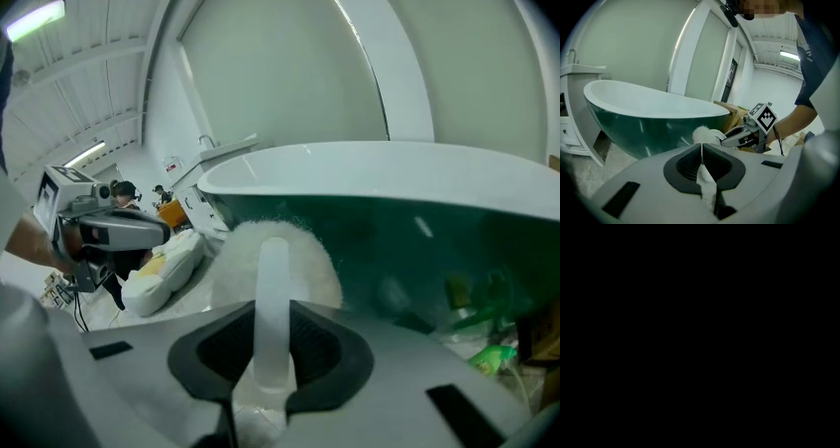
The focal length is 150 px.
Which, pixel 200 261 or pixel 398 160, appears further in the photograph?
pixel 200 261

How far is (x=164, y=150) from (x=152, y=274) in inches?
96.41

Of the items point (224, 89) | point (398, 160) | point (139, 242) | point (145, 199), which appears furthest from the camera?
point (145, 199)

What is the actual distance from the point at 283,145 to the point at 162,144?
8.239ft

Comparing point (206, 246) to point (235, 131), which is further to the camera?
point (206, 246)

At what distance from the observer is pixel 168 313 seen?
757 millimetres

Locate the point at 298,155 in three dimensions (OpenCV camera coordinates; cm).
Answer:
(9.0, -34.1, 71.3)

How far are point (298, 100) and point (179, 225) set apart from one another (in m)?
2.563

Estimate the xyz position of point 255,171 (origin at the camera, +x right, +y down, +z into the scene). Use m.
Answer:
(-0.112, -0.241, 0.655)

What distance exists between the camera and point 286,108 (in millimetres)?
853

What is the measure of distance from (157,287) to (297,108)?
1445 mm

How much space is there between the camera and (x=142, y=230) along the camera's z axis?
121 millimetres

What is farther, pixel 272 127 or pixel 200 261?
pixel 200 261

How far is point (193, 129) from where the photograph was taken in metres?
1.294

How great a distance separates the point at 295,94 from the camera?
0.770 meters

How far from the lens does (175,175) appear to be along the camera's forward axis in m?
1.909

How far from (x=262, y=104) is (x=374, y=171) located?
904 mm

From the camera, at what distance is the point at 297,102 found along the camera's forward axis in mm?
798

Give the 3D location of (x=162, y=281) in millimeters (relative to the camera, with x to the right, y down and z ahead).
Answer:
(-745, 363, 770)

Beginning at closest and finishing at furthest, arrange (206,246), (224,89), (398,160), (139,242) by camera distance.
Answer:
(139,242), (398,160), (224,89), (206,246)

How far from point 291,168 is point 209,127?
120.8 centimetres

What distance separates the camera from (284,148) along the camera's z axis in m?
0.725

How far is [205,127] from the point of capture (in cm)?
127.2
